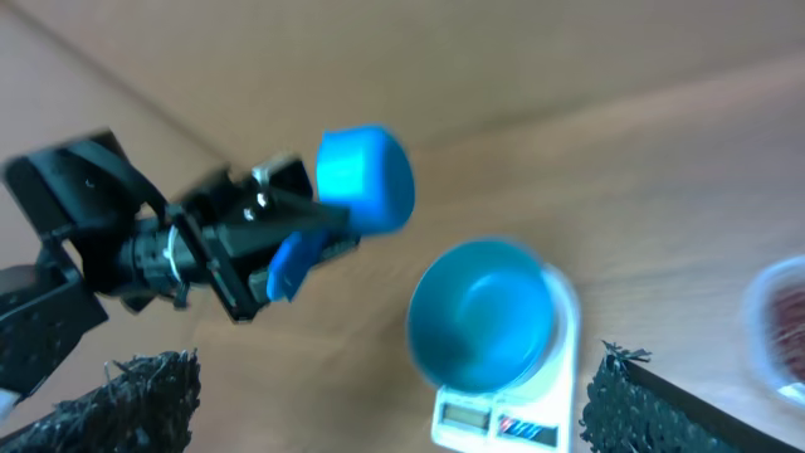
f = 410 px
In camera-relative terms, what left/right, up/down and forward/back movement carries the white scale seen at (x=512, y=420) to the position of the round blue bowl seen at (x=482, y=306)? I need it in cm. Left by 2.0 cm; up by 10.9 cm; forward by 6.3 cm.
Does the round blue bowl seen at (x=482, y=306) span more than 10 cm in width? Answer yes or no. Yes.
